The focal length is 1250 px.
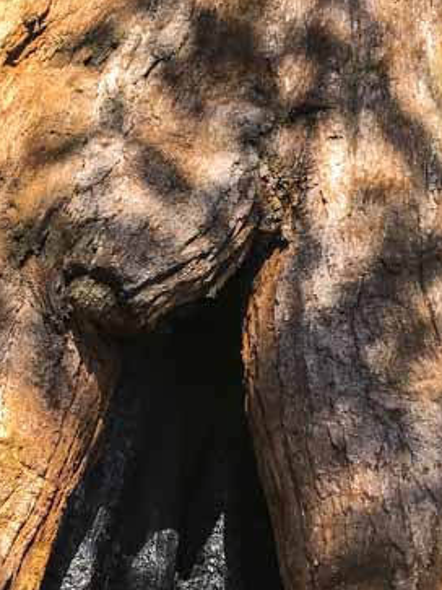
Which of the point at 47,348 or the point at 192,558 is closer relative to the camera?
the point at 47,348

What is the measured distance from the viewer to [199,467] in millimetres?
6814

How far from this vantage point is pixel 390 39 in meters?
6.53

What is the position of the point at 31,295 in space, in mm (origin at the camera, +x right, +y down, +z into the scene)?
(-842, 1, 5549)

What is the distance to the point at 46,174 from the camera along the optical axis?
5.72m

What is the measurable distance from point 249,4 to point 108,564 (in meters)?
2.91

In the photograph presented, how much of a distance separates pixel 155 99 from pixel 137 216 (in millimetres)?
658

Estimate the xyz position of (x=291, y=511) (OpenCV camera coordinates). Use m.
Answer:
(0.32, 0.98, 5.68)

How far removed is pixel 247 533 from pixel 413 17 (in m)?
2.86

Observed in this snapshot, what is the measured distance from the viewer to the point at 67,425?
18.0 feet

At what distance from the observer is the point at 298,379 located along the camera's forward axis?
5.78 metres

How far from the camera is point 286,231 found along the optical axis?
6091 millimetres

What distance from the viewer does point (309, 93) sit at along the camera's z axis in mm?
6308

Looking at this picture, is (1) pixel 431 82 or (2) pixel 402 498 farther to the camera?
(1) pixel 431 82

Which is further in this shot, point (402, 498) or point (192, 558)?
point (192, 558)

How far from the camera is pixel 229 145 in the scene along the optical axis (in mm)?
5993

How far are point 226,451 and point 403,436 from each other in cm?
141

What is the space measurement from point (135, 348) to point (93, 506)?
83 cm

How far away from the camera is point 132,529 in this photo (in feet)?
21.2

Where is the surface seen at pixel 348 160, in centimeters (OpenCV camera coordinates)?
(62, -66, 621)

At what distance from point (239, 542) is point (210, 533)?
0.17 meters
